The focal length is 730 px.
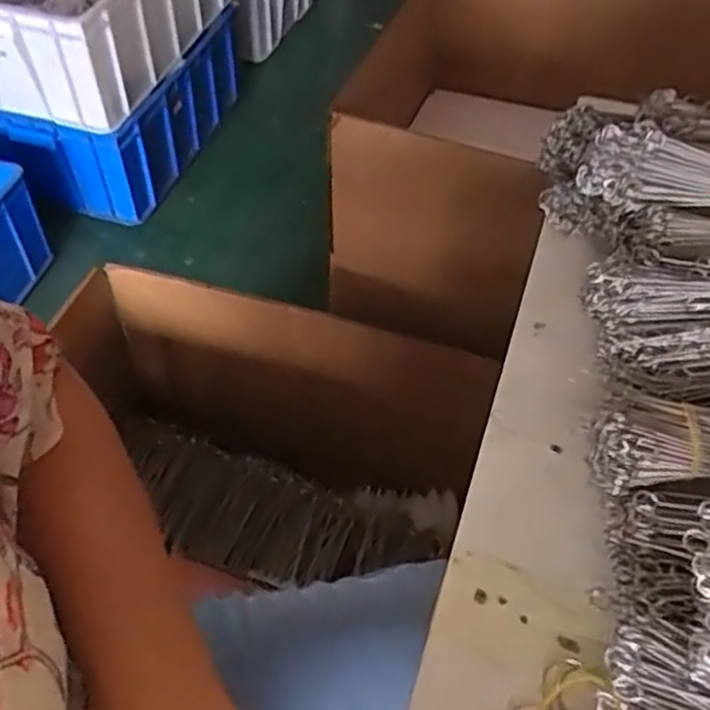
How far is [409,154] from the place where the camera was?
0.72m

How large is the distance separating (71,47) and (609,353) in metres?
1.14

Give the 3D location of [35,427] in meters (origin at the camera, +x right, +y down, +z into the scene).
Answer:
(-0.143, 0.032, 0.321)

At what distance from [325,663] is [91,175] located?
126.7 cm

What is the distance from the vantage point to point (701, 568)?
29.8 centimetres

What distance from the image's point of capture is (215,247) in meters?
1.53

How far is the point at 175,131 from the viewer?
60.63 inches

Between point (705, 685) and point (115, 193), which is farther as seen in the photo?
point (115, 193)

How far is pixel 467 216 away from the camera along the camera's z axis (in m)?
0.75

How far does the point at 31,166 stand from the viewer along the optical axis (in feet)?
4.82

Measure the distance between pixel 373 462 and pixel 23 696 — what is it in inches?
30.46

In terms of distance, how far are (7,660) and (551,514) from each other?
0.848 feet

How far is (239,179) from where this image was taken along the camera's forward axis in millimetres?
1546

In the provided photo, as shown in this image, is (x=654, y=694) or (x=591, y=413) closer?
(x=654, y=694)

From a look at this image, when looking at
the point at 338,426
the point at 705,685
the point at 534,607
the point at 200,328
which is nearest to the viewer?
the point at 705,685

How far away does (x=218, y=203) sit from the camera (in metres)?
1.54

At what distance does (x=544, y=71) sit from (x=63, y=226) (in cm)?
106.5

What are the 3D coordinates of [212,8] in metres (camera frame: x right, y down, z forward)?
(-0.315, -0.767, 1.550)

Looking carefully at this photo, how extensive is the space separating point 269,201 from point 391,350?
826mm

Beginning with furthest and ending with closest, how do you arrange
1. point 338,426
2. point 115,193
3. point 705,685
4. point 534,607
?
point 115,193, point 338,426, point 534,607, point 705,685

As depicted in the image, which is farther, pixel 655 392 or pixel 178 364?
pixel 178 364

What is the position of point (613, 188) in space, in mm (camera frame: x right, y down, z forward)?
(147, -95, 418)

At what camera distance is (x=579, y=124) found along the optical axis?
51.3 cm
